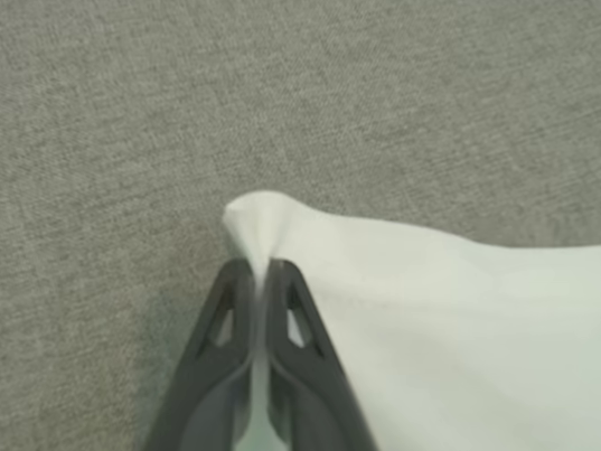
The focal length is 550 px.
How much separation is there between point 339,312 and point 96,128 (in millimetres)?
70

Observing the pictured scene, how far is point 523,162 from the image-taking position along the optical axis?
0.144 metres

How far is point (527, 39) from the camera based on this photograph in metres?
0.160

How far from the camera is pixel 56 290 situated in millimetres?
109

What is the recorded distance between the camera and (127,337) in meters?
0.109

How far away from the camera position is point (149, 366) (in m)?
0.108

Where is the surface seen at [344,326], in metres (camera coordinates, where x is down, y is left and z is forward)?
(0.022, -0.009, 0.118)

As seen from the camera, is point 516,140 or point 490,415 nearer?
point 490,415

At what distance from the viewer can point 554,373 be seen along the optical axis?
126 millimetres

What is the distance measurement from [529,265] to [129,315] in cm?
9.3

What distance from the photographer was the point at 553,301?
0.131 m

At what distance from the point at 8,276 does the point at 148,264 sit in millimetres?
29

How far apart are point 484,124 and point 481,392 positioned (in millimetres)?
67

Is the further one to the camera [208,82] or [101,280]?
[208,82]

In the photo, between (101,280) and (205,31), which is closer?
(101,280)

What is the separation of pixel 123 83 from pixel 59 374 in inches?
2.76

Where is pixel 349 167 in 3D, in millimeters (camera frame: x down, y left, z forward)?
(-14, -12, 134)

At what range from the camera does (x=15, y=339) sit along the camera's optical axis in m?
0.104

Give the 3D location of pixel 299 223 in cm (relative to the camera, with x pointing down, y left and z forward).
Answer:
(-0.1, 0.0, 12.3)

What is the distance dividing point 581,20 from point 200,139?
0.391 ft

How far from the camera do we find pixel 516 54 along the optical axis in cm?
15.7
